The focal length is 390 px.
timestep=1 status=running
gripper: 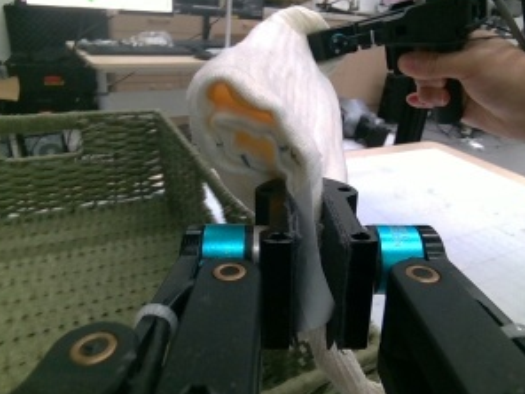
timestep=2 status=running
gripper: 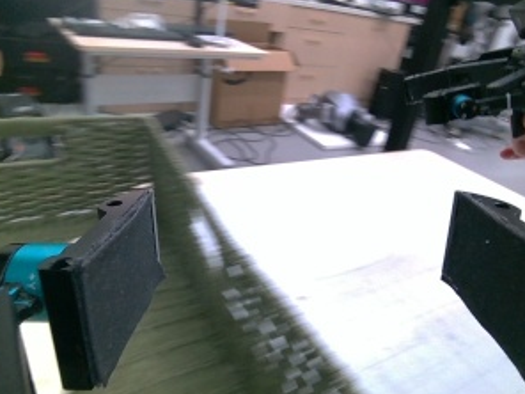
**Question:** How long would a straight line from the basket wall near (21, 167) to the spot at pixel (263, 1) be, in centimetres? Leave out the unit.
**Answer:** 264

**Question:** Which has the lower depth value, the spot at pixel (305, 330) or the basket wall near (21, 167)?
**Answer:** spot at pixel (305, 330)

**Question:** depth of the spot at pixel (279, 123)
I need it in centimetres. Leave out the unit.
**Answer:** 293

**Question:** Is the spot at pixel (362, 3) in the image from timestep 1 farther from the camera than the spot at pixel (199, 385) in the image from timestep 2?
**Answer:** Yes.

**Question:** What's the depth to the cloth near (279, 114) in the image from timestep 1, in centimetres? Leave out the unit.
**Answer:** 10

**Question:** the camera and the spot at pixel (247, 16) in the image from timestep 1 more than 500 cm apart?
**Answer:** No.

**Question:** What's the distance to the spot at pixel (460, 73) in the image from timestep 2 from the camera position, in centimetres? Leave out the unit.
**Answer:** 35

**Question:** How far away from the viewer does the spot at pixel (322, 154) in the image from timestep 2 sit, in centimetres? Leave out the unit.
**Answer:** 251

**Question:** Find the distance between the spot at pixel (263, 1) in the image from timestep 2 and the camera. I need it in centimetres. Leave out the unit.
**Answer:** 265

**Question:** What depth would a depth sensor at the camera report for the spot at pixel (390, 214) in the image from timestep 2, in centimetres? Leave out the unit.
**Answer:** 57

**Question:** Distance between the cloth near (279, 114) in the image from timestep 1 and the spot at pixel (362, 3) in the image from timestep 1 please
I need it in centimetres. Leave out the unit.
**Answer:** 369

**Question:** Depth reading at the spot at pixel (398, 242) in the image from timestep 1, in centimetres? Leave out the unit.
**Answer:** 8

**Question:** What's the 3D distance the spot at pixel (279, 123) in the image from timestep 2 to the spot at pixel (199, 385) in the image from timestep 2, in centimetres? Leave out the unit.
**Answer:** 275

